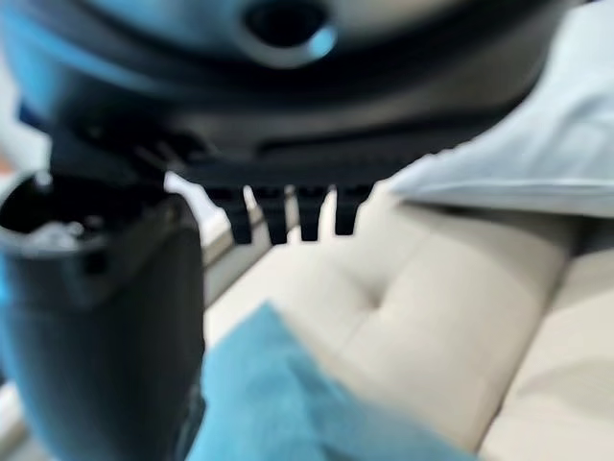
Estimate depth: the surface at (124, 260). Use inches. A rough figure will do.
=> approximately 2 in
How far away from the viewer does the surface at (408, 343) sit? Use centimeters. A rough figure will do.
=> approximately 32 cm
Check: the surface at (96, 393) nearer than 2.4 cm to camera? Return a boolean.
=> false
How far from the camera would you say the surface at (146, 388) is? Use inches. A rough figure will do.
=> approximately 3 in
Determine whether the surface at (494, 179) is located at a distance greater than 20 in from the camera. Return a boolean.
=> false
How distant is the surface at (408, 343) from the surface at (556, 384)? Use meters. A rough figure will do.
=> approximately 0.13 m
